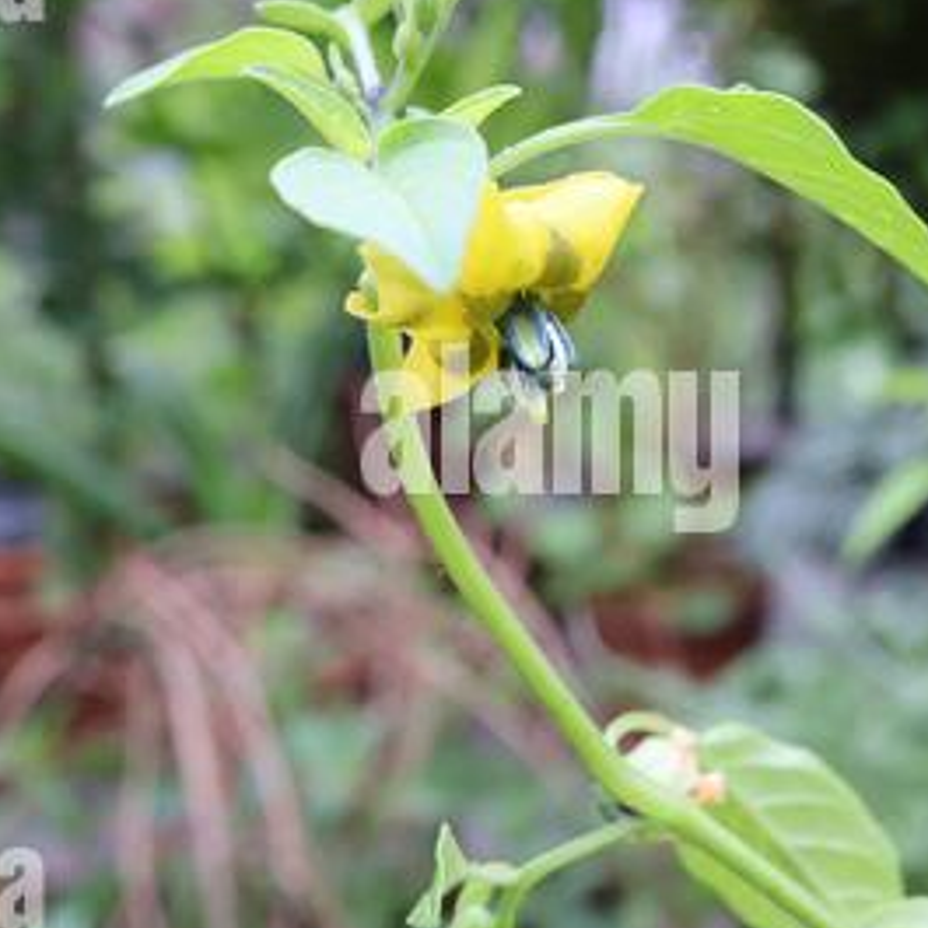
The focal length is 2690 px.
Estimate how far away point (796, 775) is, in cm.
42.5
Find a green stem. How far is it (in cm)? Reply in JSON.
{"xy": [565, 698], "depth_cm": 35.2}
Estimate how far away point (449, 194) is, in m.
0.313
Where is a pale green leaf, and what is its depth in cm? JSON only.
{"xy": [803, 173], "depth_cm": 34.1}
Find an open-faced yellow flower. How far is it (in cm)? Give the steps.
Location: (502, 285)
Endpoints: (404, 358), (639, 187)
Apparent span = √((639 − 404)² + (358 − 187)²) = 291 px
Physical span ≈ 3.8 cm
Distance from the camera = focal length × physical span ÷ apparent span = 2690 × 3.8 ÷ 291 = 35.1 cm
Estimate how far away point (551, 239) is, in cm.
35.2
